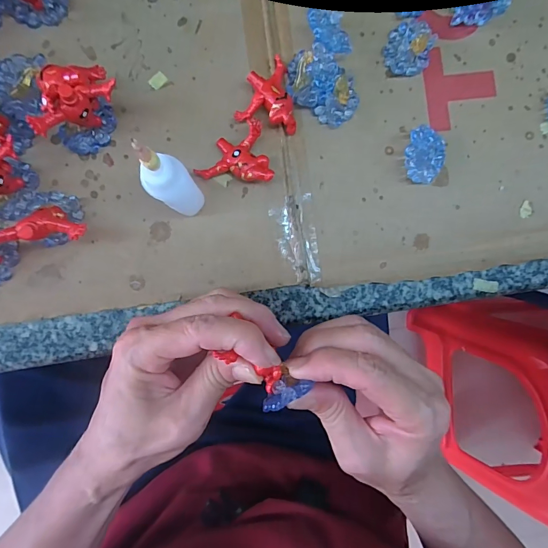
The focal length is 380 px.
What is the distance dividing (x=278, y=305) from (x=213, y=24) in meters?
0.190

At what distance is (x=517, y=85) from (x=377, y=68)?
0.100 metres

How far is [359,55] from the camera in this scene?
260 millimetres

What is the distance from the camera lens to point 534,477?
2.050 feet

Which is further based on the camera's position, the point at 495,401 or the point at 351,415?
the point at 495,401

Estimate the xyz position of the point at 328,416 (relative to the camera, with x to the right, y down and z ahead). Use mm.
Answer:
(29, 75, 202)

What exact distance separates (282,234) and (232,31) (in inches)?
5.42

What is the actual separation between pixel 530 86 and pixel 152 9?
0.262 metres

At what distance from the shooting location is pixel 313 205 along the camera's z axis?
0.256 meters

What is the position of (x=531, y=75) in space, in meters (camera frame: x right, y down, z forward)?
(0.179, -0.138, 0.268)

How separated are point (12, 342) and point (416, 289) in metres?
0.272

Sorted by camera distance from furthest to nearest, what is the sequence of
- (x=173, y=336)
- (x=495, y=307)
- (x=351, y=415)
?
(x=495, y=307)
(x=351, y=415)
(x=173, y=336)

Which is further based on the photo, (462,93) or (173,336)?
(462,93)

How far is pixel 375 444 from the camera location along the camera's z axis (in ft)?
0.660

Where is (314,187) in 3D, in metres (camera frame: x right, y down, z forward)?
(0.027, -0.057, 0.256)

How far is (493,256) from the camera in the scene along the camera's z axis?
264 mm

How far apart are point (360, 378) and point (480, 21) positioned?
0.248 metres

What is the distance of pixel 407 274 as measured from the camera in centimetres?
26.1

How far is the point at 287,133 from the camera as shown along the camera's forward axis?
0.254m

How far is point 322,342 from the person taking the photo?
0.195m

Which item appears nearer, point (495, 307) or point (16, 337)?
point (16, 337)

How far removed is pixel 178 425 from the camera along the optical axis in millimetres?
187

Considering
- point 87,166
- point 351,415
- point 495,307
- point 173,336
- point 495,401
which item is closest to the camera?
point 173,336
